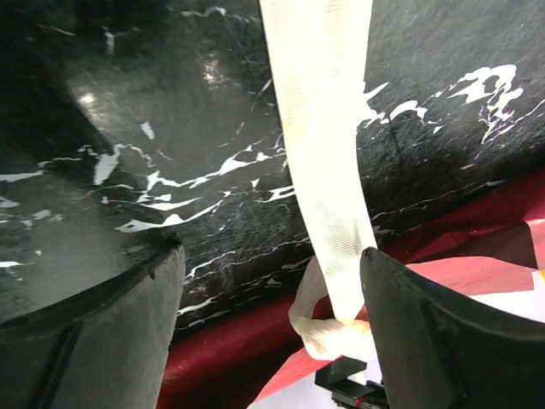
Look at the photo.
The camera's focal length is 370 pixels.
Question: Point 245,43 closer than point 342,177? Format: JSON
Answer: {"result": true}

Question: What's the z-distance of point 58,175 from the camera? Measure in centimetres. Format: JSON
Answer: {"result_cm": 9.3}

Question: How far is point 455,66 from me, looking through this camera? Measure in centimetres. Format: JSON
Answer: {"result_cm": 11.4}

Question: Which one is farther, camera-wise: point 242,268 or point 126,123? Format: JSON
Answer: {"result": "point 242,268"}

Question: Is point 456,300 out past 20 centimeters from the camera? Format: JSON
Answer: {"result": false}

Question: how far away is point 455,66 from point 126,123
Measure in centimetres. Format: JSON
Answer: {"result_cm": 9.8}

